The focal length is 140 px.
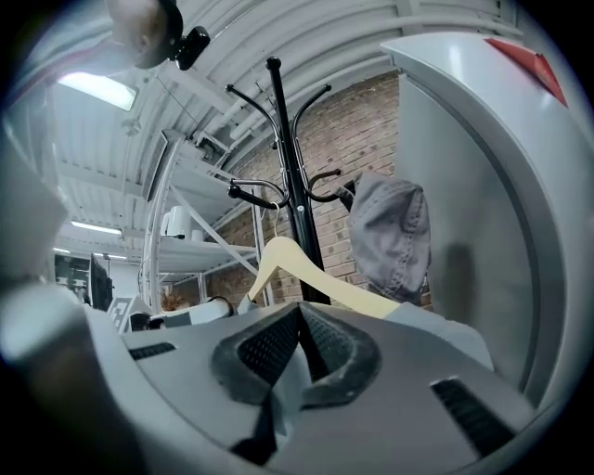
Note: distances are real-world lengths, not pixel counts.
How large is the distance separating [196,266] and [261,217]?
2.410 ft

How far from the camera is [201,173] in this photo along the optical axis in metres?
0.701

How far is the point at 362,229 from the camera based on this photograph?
159 millimetres

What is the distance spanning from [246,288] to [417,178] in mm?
1214

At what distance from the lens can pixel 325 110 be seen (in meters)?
0.895

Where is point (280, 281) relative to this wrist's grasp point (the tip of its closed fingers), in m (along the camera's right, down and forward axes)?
(-0.109, 0.251, 0.783)

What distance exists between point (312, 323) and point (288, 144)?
275 millimetres

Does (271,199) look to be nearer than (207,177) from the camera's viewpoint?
No

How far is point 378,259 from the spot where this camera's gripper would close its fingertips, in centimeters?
10.8

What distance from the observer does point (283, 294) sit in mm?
866

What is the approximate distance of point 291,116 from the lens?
1.077m

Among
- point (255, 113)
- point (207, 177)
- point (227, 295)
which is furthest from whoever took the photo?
point (227, 295)

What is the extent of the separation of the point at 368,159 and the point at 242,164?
1231 millimetres

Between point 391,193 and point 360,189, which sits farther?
point 360,189

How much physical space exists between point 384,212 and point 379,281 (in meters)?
0.080

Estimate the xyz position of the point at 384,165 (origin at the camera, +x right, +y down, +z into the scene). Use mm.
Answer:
(465, -375, 643)

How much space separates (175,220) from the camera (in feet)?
2.154

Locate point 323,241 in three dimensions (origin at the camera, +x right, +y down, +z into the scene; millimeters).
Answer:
(140, 37, 778)

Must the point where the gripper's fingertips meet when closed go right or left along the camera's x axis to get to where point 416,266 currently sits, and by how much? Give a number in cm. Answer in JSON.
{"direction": "right", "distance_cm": 14.7}

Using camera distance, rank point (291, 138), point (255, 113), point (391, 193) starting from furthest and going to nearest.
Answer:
point (255, 113) > point (291, 138) > point (391, 193)

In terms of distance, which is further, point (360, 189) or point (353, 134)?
point (353, 134)

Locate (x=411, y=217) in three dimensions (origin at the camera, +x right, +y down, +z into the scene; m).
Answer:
(0.140, -0.022, 0.146)

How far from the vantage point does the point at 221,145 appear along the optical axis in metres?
1.134

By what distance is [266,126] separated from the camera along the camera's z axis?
124.0 centimetres

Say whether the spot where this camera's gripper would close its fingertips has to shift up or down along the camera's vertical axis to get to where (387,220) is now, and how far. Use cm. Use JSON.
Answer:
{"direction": "up", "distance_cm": 7.1}

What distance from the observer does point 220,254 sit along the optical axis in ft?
2.776

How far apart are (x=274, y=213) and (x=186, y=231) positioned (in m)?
0.584
